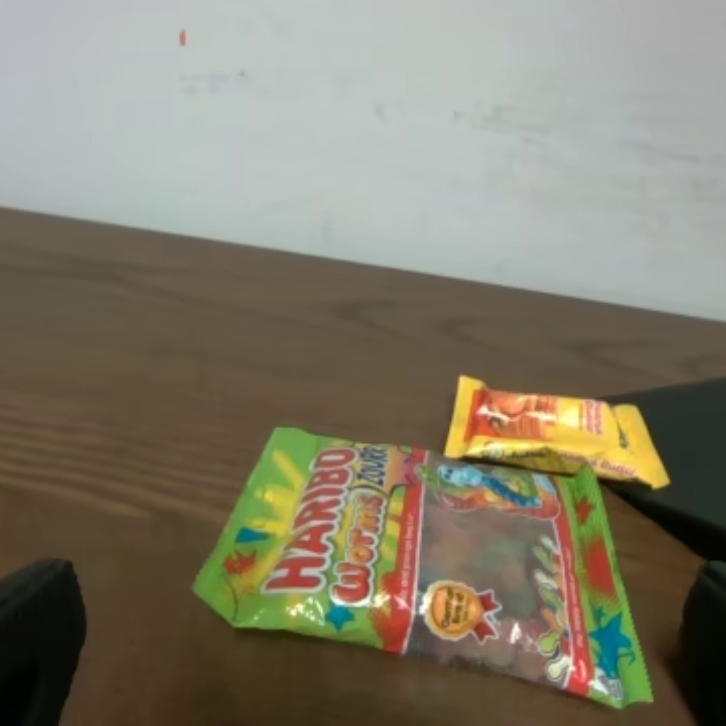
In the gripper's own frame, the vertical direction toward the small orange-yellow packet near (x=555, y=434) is down.
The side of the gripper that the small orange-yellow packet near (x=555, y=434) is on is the right.
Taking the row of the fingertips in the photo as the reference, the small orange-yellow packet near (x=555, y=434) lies above it.
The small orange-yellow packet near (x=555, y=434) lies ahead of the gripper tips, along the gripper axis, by 0.25 m.
